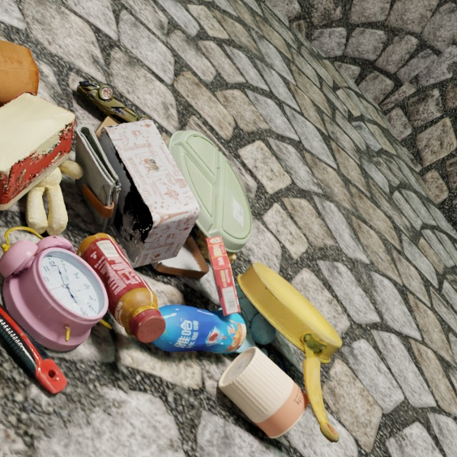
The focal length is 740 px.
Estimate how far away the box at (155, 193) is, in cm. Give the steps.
Edge pixels: (134, 121), (160, 263)
Real span ~ 21.7 cm
Apparent span = sqrt((160 - 134)**2 + (263 - 121)**2) = 144 px
Depth = focal length * real span / apparent span = 740 * 21.7 / 144 = 111.5 cm
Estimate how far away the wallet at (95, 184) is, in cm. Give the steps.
Edge pixels: (80, 126), (103, 230)
Real span ~ 14.7 cm
Apparent span = sqrt((103 - 80)**2 + (230 - 126)**2) = 107 px
Depth = focal length * real span / apparent span = 740 * 14.7 / 107 = 101.7 cm
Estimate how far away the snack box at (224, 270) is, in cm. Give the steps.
Edge pixels: (213, 236), (233, 314)
Real span ~ 11.8 cm
Apparent span = sqrt((233 - 213)**2 + (314 - 236)**2) = 81 px
Depth = focal length * real span / apparent span = 740 * 11.8 / 81 = 107.8 cm
